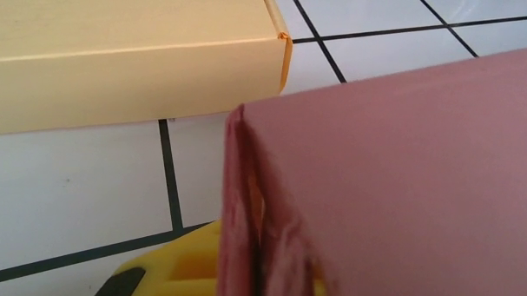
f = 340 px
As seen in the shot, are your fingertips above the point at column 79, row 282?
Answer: yes
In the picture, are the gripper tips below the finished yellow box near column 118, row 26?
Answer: yes
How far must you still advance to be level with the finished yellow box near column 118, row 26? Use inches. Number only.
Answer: 2.8
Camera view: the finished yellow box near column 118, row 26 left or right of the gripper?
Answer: left
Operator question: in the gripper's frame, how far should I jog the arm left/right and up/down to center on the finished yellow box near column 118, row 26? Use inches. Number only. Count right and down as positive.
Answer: -2.3, -1.6
